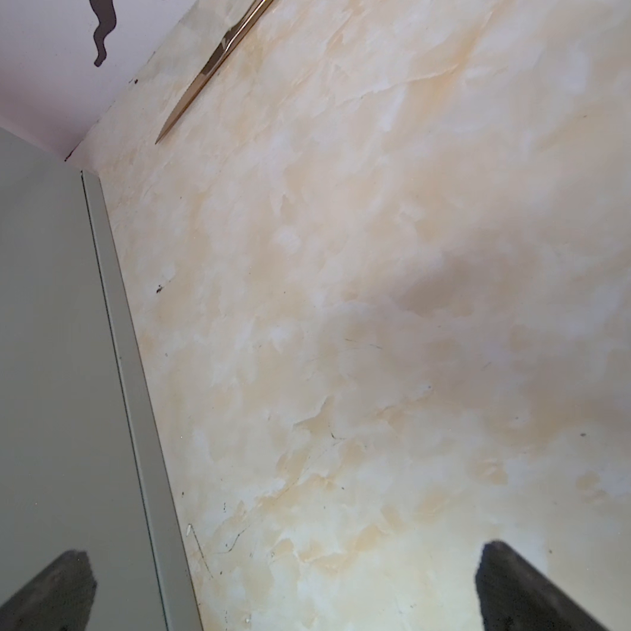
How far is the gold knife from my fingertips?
Approx. 14.8 inches
